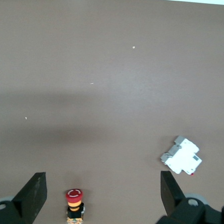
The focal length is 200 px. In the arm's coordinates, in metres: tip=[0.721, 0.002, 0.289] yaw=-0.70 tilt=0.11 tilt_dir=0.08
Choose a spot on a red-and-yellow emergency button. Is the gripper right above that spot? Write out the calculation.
Red-and-yellow emergency button: at (74, 201)
Where the gripper would land: (100, 125)
Error right in the picture: about -0.061 m
Error up in the picture: about -0.163 m
Picture right, in the arm's axes = (cos(yaw), sin(yaw)) = (cos(-0.70), sin(-0.70)) = (0.765, -0.644)
Picture up, in the arm's axes = (-sin(yaw), cos(yaw)) = (0.644, 0.765)
Move = error right * picture right + error up * picture up = -0.061 * (0.765, -0.644) + (-0.163) * (0.644, 0.765) = (-0.152, -0.085) m
Target = tip + move = (0.721, 0.002) + (-0.152, -0.085) = (0.569, -0.083) m
Length of the move = sqrt((-0.152)^2 + (-0.085)^2) = 0.174 m
Lined up (within 0.02 m)? 0.174 >= 0.02, so no
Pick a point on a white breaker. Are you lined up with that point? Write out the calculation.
White breaker: at (182, 156)
Where the gripper would land: (100, 125)
Error right in the picture: about 0.183 m
Error up in the picture: about -0.073 m
Picture right, in the arm's axes = (cos(yaw), sin(yaw)) = (cos(-0.70), sin(-0.70)) = (0.765, -0.644)
Picture up, in the arm's axes = (-sin(yaw), cos(yaw)) = (0.644, 0.765)
Move = error right * picture right + error up * picture up = 0.183 * (0.765, -0.644) + (-0.073) * (0.644, 0.765) = (0.093, -0.174) m
Target = tip + move = (0.721, 0.002) + (0.093, -0.174) = (0.814, -0.172) m
Length of the move = sqrt(0.093^2 + (-0.174)^2) = 0.197 m
Lined up (within 0.02 m)? 0.197 >= 0.02, so no
